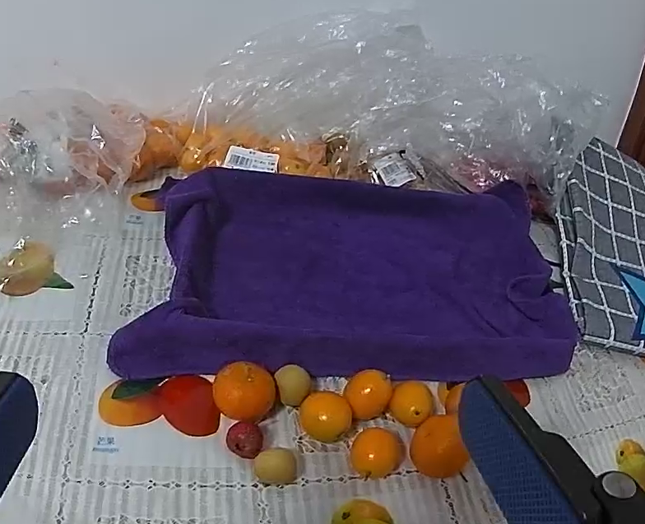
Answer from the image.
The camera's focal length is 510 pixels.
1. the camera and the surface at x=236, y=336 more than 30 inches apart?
no
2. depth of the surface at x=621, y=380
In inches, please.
roughly 16.0 inches
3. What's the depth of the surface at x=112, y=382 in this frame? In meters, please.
roughly 0.323 meters
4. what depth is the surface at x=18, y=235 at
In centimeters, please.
roughly 38.9 centimeters
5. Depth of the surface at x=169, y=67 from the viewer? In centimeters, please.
roughly 55.4 centimeters
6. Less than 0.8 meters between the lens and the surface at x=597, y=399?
yes
